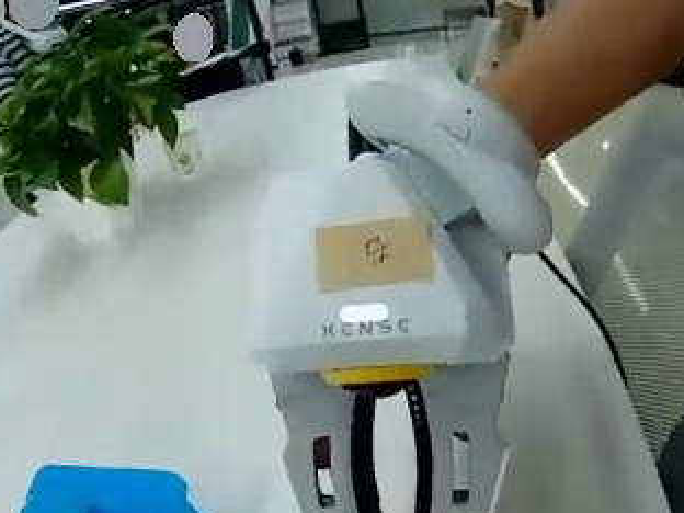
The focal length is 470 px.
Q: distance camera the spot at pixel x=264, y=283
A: 10.5 cm, roughly.
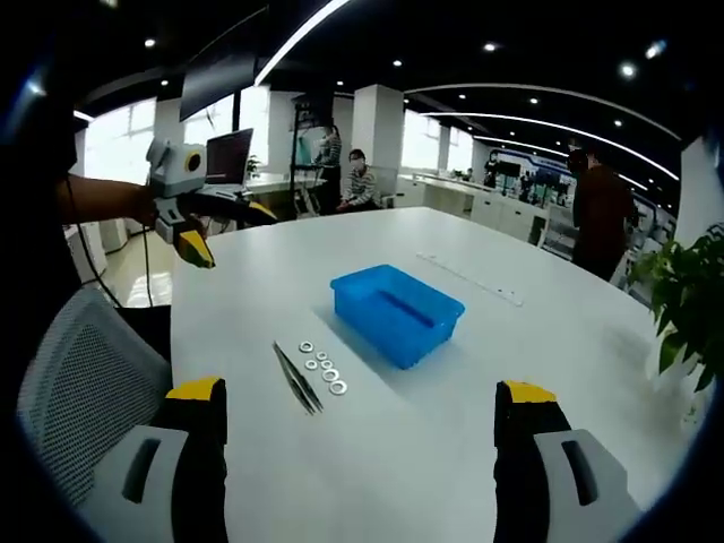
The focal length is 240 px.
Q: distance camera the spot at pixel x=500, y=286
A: 48.5 cm, roughly.
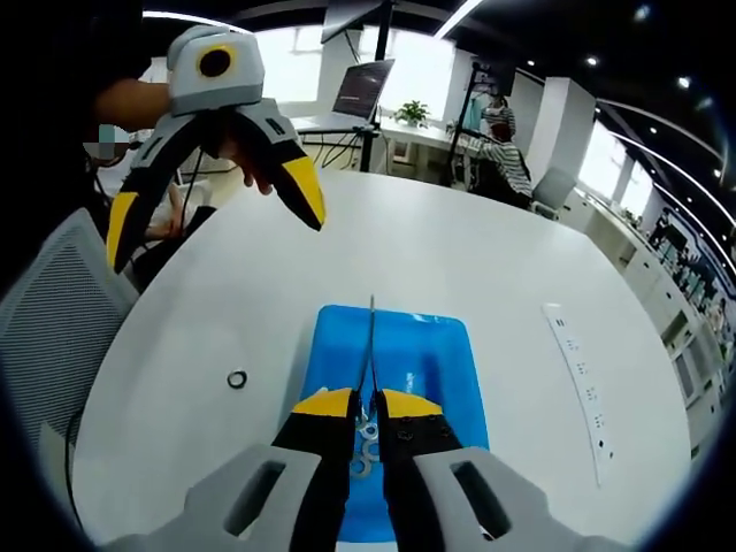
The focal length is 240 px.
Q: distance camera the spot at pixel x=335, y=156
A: 308.5 cm, roughly.
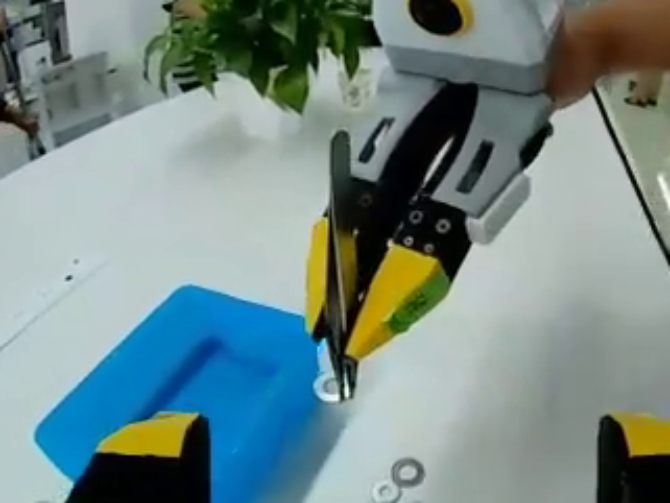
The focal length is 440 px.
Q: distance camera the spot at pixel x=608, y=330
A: 29.7 cm, roughly.
